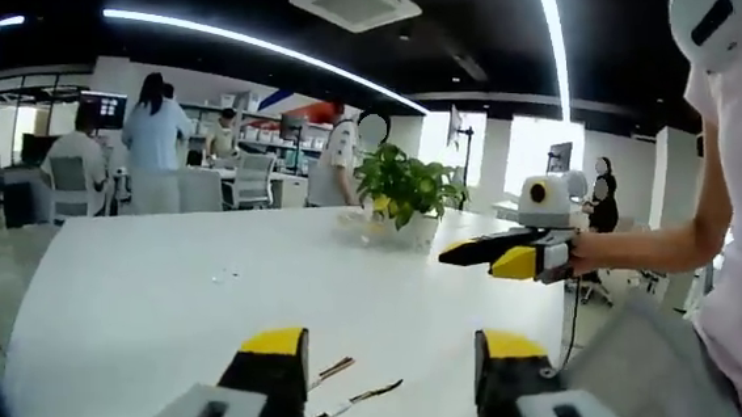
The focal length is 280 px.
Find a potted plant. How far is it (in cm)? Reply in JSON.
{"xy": [412, 192], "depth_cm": 86.0}
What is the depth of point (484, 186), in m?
5.567
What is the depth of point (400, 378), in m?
0.299
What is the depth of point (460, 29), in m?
3.066
